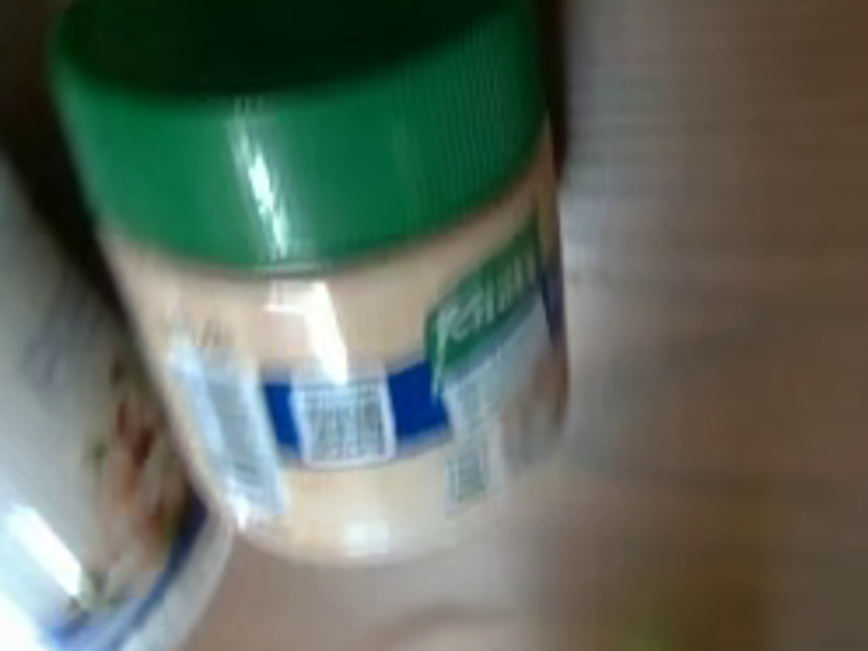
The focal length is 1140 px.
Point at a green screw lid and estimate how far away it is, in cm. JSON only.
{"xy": [299, 85], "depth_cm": 13.2}
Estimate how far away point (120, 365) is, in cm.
20.1
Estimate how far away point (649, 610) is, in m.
0.278
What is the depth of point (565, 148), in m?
0.204
